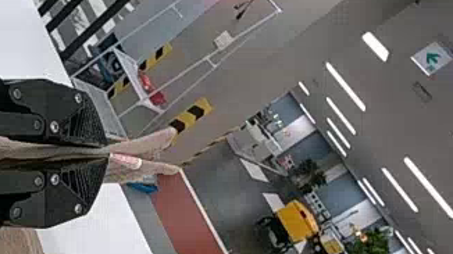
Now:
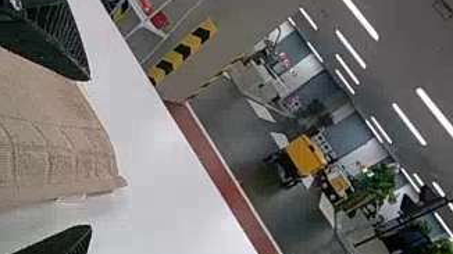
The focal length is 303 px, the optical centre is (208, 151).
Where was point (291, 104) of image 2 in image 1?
[284, 163]
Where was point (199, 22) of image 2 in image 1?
[195, 100]
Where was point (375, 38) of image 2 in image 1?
[363, 109]
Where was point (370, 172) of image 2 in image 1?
[363, 237]
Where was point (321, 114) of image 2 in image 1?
[314, 173]
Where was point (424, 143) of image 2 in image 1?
[416, 210]
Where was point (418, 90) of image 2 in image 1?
[406, 159]
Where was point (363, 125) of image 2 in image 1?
[355, 185]
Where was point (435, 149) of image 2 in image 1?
[427, 217]
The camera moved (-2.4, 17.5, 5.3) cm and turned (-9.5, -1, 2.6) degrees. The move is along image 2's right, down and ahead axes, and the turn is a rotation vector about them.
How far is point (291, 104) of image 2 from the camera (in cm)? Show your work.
Match in image 1: (284, 163)
Lens distortion: small
Without the rotation = (284, 163) rotated by (9.5, 1, -2.6) degrees = (290, 109)
Parallax in y = 109 - 104 = 5 px, too small to triangulate
Estimated depth ≈ 1083.8 cm
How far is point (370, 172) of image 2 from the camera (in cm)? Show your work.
Match in image 1: (363, 237)
Lens distortion: small
Without the rotation = (363, 237) rotated by (9.5, 1, -2.6) degrees = (367, 178)
Parallax in y = 178 - 172 = 6 px, too small to triangulate
Estimated depth ≈ 861.9 cm
